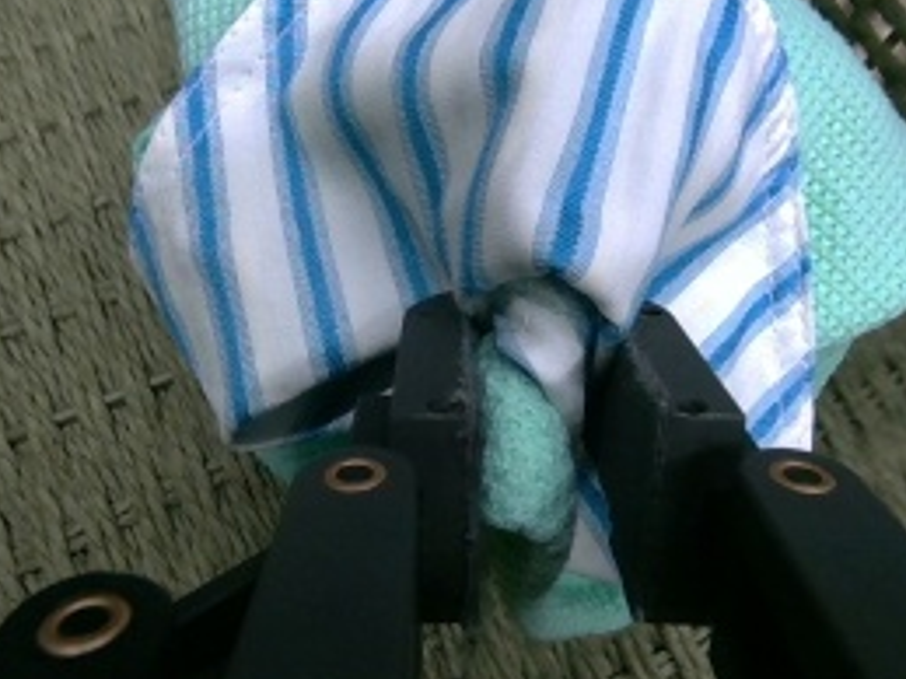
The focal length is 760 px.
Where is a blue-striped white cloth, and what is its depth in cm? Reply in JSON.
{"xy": [477, 120], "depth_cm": 9.1}
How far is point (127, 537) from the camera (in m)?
0.163
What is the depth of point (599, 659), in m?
0.164
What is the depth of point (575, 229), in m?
0.082
